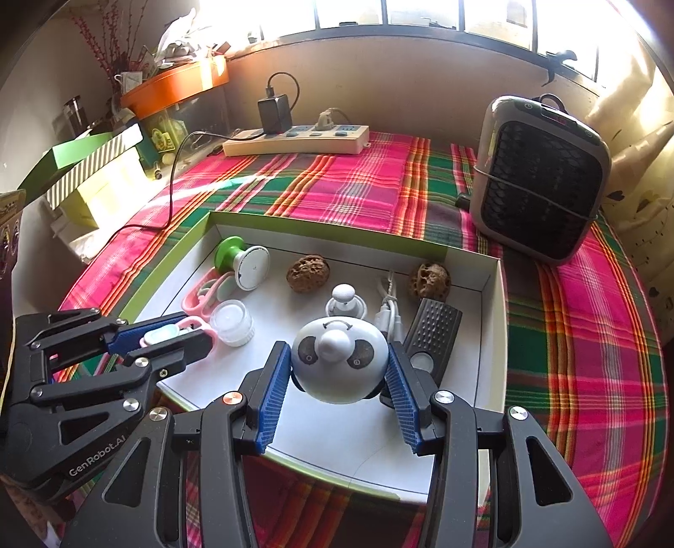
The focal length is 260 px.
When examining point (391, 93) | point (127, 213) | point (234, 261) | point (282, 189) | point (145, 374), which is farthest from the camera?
point (391, 93)

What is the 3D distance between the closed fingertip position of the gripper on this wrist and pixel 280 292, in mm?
79

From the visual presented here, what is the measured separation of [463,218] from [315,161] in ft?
0.714

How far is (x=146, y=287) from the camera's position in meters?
0.163

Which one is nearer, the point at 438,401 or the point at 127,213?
the point at 438,401

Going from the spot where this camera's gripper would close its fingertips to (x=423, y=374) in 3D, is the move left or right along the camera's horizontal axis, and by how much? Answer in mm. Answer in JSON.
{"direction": "right", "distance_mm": 33}

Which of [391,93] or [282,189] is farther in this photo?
[391,93]

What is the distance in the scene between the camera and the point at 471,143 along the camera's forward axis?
1.270 ft

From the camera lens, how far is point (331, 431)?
12.5 cm

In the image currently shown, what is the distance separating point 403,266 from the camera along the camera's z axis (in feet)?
0.594

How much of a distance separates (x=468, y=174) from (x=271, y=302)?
0.986 ft

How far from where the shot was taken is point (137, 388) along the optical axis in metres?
0.083

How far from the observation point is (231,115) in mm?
521

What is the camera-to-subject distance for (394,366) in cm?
10.0

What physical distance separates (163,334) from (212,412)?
0.085 metres

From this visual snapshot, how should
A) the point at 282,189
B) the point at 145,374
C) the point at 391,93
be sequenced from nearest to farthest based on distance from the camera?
the point at 145,374 → the point at 282,189 → the point at 391,93

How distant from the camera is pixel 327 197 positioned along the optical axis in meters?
0.269

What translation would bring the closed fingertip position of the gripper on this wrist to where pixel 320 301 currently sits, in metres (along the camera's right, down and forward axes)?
(-0.011, -0.024, 0.052)

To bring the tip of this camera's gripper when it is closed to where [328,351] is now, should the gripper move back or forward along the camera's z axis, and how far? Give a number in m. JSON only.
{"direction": "back", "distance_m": 0.023}

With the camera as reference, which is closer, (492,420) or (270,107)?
(492,420)

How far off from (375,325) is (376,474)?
0.287 ft

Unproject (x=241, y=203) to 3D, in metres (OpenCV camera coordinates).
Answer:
(-0.110, -0.093, 0.282)

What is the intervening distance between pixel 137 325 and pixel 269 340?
8.7cm

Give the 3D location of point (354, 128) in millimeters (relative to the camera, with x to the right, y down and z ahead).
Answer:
(30, -243, 358)

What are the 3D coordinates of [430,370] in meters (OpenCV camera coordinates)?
(0.048, 0.044, 0.120)

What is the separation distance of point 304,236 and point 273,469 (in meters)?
0.162

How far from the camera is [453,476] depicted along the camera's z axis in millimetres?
45
